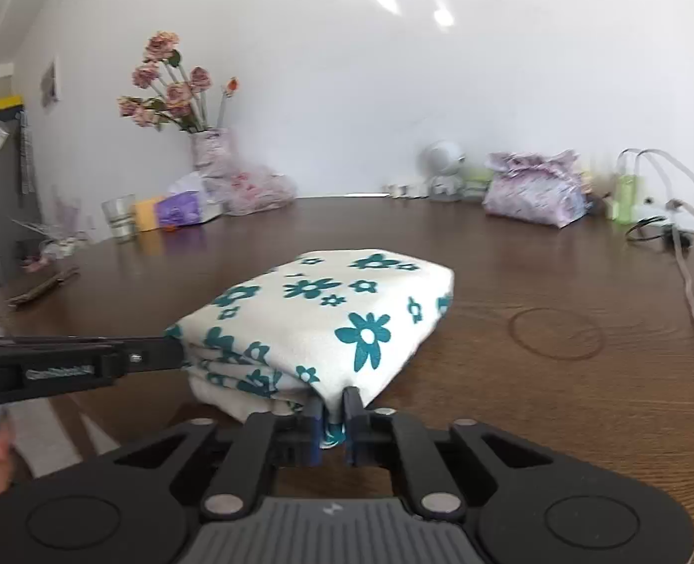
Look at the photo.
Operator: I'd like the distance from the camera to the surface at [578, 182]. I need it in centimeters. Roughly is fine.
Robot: ~49 centimeters
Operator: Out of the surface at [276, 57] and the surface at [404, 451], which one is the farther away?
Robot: the surface at [276, 57]
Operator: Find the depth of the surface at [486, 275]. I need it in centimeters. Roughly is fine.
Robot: ~36 centimeters
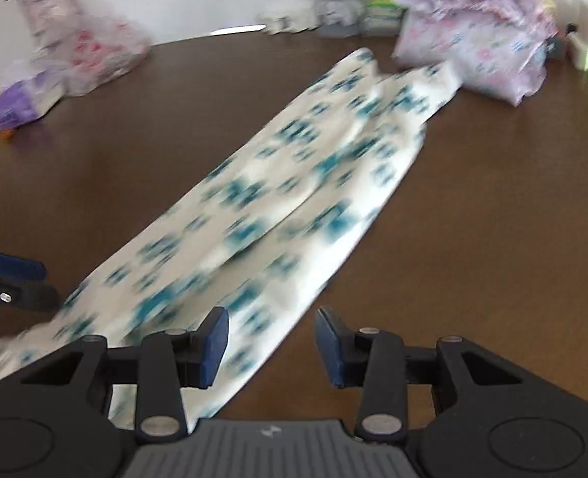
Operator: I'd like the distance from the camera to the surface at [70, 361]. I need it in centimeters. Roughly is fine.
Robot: ~7 centimeters
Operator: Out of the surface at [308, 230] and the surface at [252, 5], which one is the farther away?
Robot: the surface at [252, 5]
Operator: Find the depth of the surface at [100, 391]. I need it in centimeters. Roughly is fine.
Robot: ~7 centimeters
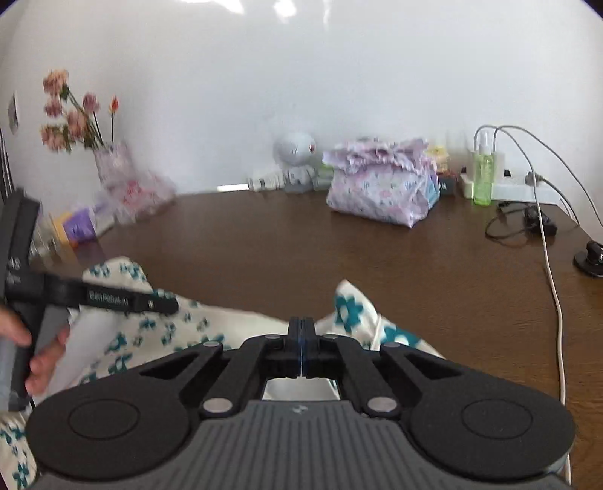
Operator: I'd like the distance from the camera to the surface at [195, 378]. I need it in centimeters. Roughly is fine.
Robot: ~7 centimeters
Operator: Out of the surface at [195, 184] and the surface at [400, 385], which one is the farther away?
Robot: the surface at [195, 184]
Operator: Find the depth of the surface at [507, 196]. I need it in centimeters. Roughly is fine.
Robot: ~40 centimeters
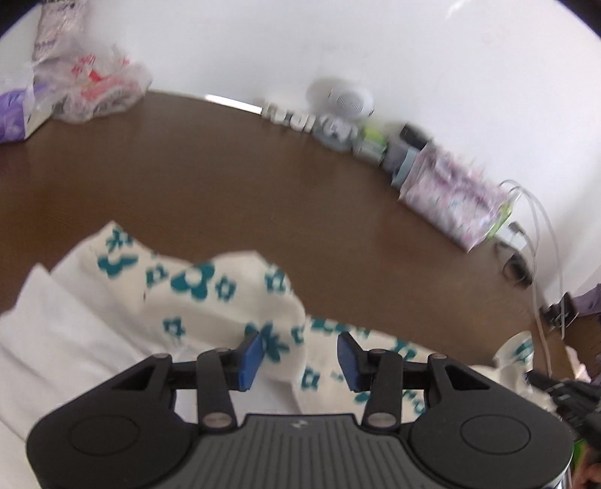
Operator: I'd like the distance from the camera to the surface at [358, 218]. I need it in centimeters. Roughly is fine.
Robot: ~34 centimeters
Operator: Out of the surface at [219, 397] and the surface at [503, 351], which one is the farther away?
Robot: the surface at [503, 351]
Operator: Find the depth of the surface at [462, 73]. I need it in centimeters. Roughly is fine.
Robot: ~39 centimeters
